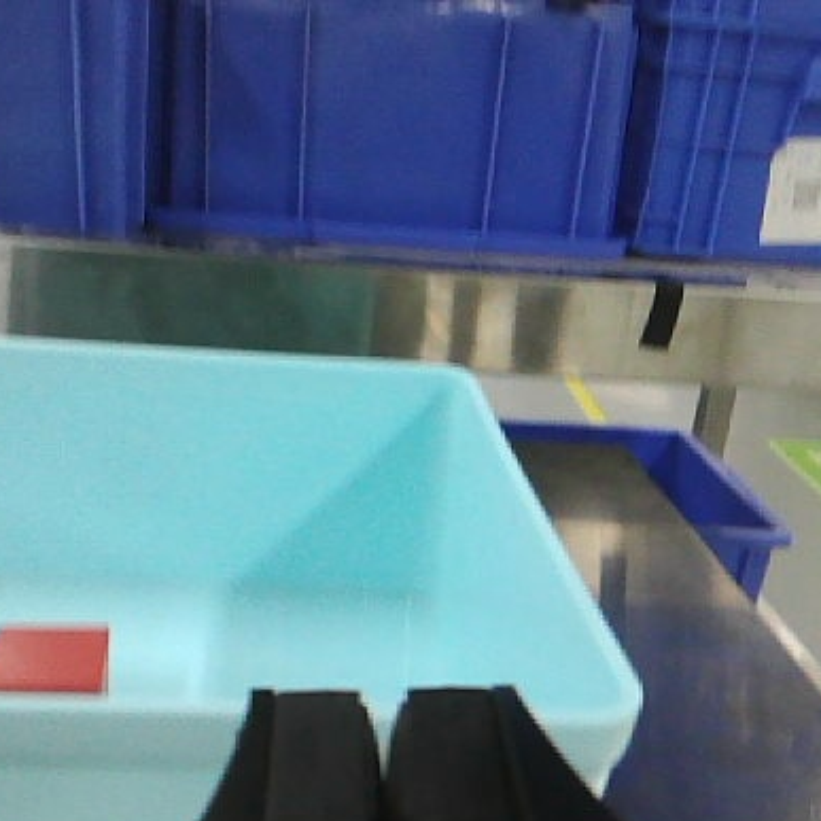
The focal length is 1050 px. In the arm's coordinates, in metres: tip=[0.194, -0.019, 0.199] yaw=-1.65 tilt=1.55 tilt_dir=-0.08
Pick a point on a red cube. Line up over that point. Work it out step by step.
Red cube: at (45, 656)
Spot straight below the gripper: (379, 733)
Offset right in the image ≈ -0.096 m
Offset up in the image ≈ 0.182 m
Image right, in the arm's axes = (cos(yaw), sin(yaw)) = (cos(-1.65), sin(-1.65)) = (-0.079, -0.997)
Image up, in the arm's axes = (-sin(yaw), cos(yaw)) = (0.997, -0.079)
Move = offset right * image right + offset up * image up = -0.096 * (-0.079, -0.997) + 0.182 * (0.997, -0.079) = (0.189, 0.081) m
Target = tip + move = (0.194, -0.019) + (0.189, 0.081) = (0.383, 0.062) m
Length of the move = sqrt(0.189^2 + 0.081^2) = 0.206 m
Lined up already (within 0.02 m)? 0.206 >= 0.02, so no
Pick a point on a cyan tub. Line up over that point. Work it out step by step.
Cyan tub: at (126, 457)
Spot straight below the gripper: (379, 733)
Offset right in the image ≈ -0.094 m
Offset up in the image ≈ 0.297 m
Image right, in the arm's axes = (cos(yaw), sin(yaw)) = (cos(-1.65), sin(-1.65)) = (-0.079, -0.997)
Image up, in the arm's axes = (-sin(yaw), cos(yaw)) = (0.997, -0.079)
Move = offset right * image right + offset up * image up = -0.094 * (-0.079, -0.997) + 0.297 * (0.997, -0.079) = (0.304, 0.070) m
Target = tip + move = (0.194, -0.019) + (0.304, 0.070) = (0.498, 0.051) m
Length of the move = sqrt(0.304^2 + 0.070^2) = 0.312 m
Lined up already (within 0.02 m)? 0.312 >= 0.02, so no
